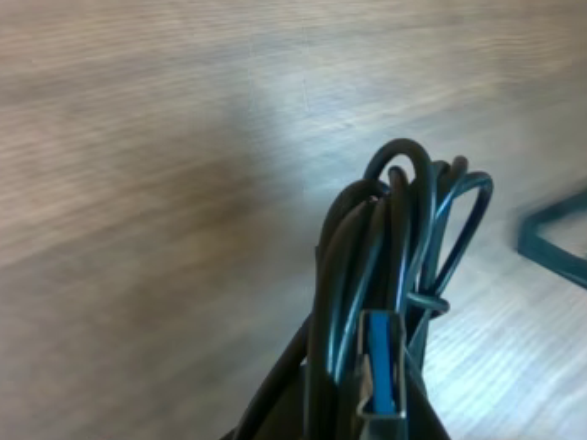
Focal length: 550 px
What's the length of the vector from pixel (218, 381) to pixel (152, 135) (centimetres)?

Approximately 10.7 centimetres.

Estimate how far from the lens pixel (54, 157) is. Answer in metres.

Approximately 0.207 metres.

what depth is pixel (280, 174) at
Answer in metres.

Approximately 0.263 metres.

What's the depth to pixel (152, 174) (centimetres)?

Approximately 22.8 centimetres.

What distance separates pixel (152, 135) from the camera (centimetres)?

Approximately 22.8 centimetres.

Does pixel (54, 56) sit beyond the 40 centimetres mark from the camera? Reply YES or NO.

NO.

